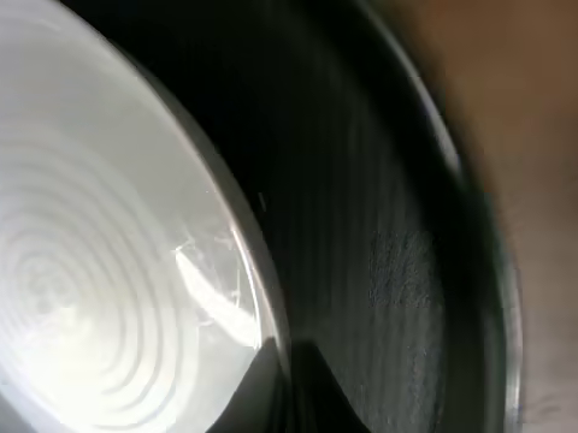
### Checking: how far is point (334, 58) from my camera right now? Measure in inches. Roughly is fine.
4 in

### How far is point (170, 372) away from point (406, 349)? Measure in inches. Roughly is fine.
3 in

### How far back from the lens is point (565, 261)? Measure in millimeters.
113 mm

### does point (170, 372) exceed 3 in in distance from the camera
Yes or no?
yes

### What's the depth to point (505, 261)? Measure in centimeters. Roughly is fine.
11 cm

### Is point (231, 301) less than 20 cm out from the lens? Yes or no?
yes

